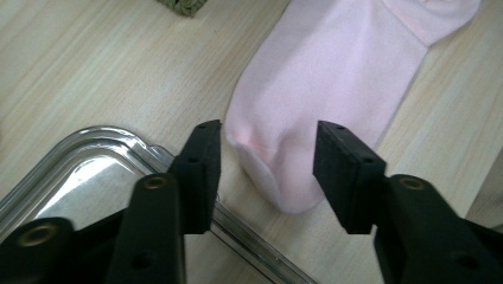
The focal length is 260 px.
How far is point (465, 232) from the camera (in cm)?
5.4
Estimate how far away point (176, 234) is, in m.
0.055
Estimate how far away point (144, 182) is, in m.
0.073
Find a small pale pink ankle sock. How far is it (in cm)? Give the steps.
Location: (329, 72)
Edges: (275, 26), (391, 114)
Span in the image = √((391 − 275)² + (114 − 26)²) = 146 px
True span ≈ 8.0 cm
Distance from the camera = focal length × true span / span in the image = 260 × 8.0 / 146 = 14.2 cm
